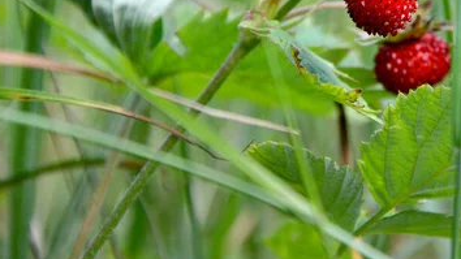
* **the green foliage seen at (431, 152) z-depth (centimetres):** 18.1
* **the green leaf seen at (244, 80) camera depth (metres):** 0.226
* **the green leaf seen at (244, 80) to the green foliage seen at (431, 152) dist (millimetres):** 56
